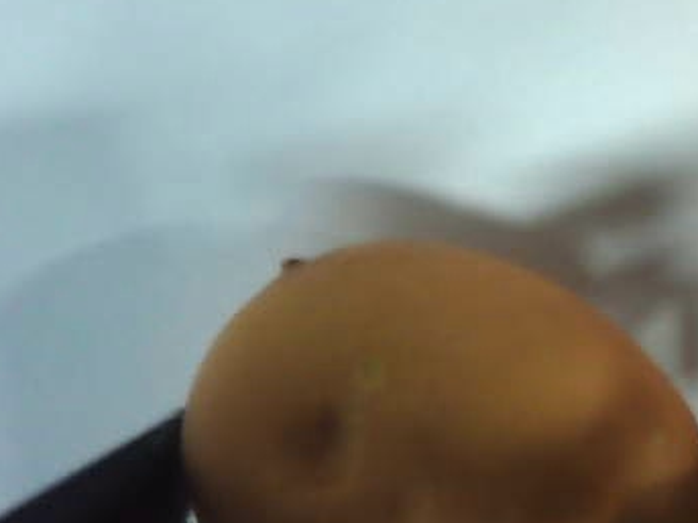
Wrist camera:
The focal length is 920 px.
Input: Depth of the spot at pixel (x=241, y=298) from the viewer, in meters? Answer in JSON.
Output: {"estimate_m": 0.155}
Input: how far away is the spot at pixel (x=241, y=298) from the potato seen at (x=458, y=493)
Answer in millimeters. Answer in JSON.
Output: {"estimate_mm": 67}
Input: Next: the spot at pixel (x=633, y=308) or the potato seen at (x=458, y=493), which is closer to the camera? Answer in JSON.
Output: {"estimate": "potato seen at (x=458, y=493)"}
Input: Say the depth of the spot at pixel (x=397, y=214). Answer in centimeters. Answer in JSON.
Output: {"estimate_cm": 15.3}
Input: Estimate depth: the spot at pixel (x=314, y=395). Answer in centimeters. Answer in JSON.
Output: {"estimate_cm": 10.3}
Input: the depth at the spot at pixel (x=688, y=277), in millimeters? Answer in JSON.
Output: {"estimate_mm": 154}
